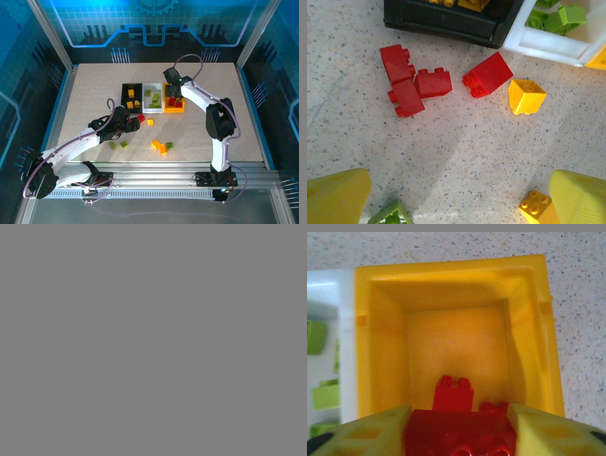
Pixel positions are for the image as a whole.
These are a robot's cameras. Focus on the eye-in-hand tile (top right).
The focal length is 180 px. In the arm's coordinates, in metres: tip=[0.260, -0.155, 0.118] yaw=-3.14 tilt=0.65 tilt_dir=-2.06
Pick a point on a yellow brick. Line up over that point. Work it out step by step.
Yellow brick: at (526, 95)
Spot straight below the gripper: (425, 152)
Gap right in the image: about 0.106 m
Gap up in the image: about 0.062 m
Image right, in the arm's axes = (cos(yaw), sin(yaw)) = (cos(-3.14), sin(-3.14)) = (-1.000, -0.002)
Image up, in the arm's axes = (-sin(yaw), cos(yaw)) = (0.002, -1.000)
Move = gap right * image right + gap up * image up = 0.106 * (-1.000, -0.002) + 0.062 * (0.002, -1.000) = (-0.106, -0.062) m
Target = tip + move = (0.260, -0.155) + (-0.106, -0.062) = (0.154, -0.217) m
Distance to move = sqrt((-0.106)^2 + (-0.062)^2) = 0.123 m
Lined up before the move (within 0.02 m)? 0.123 >= 0.02, so no
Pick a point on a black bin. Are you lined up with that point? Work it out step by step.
Black bin: at (447, 21)
Spot straight below the gripper: (425, 152)
Gap right in the image: about 0.012 m
Gap up in the image: about 0.127 m
Image right, in the arm's axes = (cos(yaw), sin(yaw)) = (cos(-3.14), sin(-3.14)) = (-1.000, -0.002)
Image up, in the arm's axes = (-sin(yaw), cos(yaw)) = (0.002, -1.000)
Move = gap right * image right + gap up * image up = 0.012 * (-1.000, -0.002) + 0.127 * (0.002, -1.000) = (-0.012, -0.127) m
Target = tip + move = (0.260, -0.155) + (-0.012, -0.127) = (0.248, -0.282) m
Distance to move = sqrt((-0.012)^2 + (-0.127)^2) = 0.128 m
Lined up (within 0.02 m)? 0.128 >= 0.02, so no
